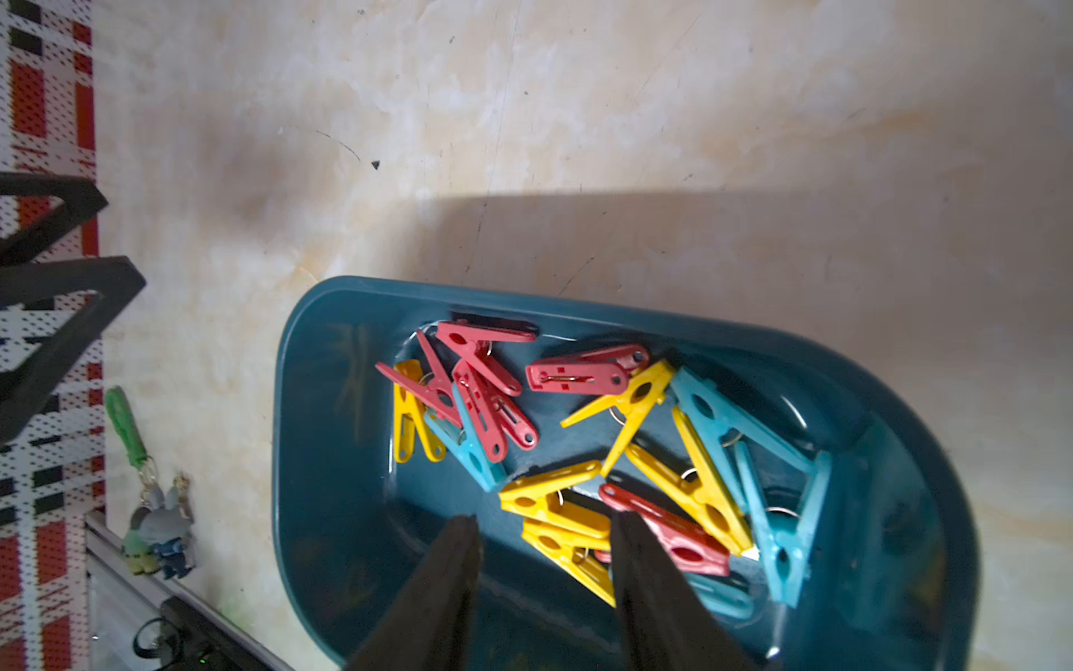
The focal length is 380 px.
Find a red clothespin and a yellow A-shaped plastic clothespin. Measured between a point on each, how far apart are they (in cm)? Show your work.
Red clothespin: pixel (598, 371), depth: about 16.3 cm
Yellow A-shaped plastic clothespin: pixel (560, 543), depth: about 18.0 cm
Gap in the image plane: about 8.0 cm
Depth gap = 18.0 - 16.3 = 1.7 cm
Distance = sqrt(gap in the image plane^2 + depth gap^2) = sqrt(8.0^2 + 1.7^2) = 8.2 cm
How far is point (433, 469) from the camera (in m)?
0.225
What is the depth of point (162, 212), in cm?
35.5
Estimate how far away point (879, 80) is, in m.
0.134
